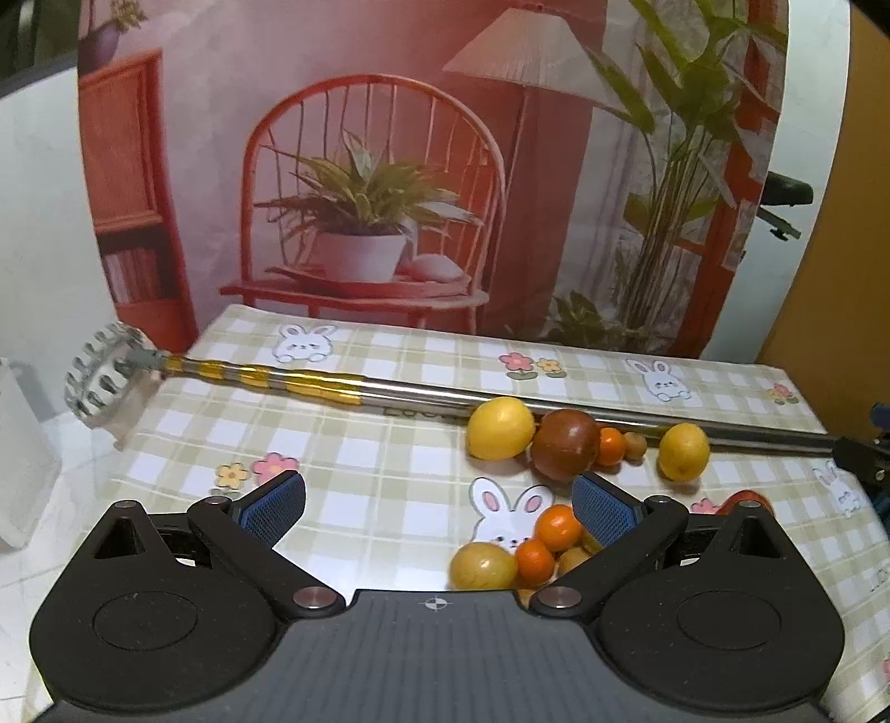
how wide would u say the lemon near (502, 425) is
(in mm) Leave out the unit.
58

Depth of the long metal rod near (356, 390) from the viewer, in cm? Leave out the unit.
39.3

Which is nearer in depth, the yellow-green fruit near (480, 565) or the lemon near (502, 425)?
yellow-green fruit

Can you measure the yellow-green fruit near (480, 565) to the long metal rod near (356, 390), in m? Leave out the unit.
0.211

